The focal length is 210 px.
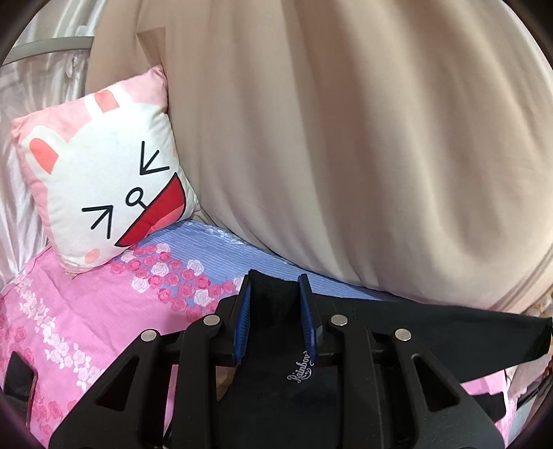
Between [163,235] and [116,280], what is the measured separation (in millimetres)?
162

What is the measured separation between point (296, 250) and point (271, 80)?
1.051 ft

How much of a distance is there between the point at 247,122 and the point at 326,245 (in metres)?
0.263

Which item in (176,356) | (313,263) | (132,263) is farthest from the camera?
(313,263)

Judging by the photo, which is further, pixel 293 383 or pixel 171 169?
pixel 171 169

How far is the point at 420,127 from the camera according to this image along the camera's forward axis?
8.19 inches

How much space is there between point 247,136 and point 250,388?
1.048ft

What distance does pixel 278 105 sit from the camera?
0.873 feet

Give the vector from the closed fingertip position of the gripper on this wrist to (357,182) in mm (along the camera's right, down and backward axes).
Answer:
(116, -95, -152)

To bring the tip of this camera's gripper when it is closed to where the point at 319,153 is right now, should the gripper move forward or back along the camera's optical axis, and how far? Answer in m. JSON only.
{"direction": "forward", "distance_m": 0.161}

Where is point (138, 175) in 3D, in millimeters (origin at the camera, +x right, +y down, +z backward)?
(-236, -84, -305)

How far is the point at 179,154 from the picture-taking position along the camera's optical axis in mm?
404

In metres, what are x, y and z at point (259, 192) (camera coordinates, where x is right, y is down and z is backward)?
(-0.029, -0.056, -0.371)

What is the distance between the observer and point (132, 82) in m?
0.268

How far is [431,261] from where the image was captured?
0.294 meters

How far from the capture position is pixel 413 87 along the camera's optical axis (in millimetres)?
183

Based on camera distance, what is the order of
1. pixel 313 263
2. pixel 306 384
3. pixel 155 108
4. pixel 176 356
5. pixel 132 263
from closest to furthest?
pixel 176 356, pixel 306 384, pixel 155 108, pixel 132 263, pixel 313 263

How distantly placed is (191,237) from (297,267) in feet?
0.832

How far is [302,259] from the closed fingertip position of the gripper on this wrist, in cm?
33.0

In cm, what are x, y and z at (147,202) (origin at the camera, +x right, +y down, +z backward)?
(-23.5, -4.2, -33.8)

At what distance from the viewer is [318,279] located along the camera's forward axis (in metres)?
0.470

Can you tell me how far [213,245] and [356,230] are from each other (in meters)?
0.304

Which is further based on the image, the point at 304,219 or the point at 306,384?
the point at 304,219

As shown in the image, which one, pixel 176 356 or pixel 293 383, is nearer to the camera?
pixel 176 356

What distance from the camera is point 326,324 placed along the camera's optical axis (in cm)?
8.0

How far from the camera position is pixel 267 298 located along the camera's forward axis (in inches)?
5.08

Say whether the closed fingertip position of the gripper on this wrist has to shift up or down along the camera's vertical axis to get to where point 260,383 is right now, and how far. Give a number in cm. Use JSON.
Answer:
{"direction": "down", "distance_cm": 6.6}
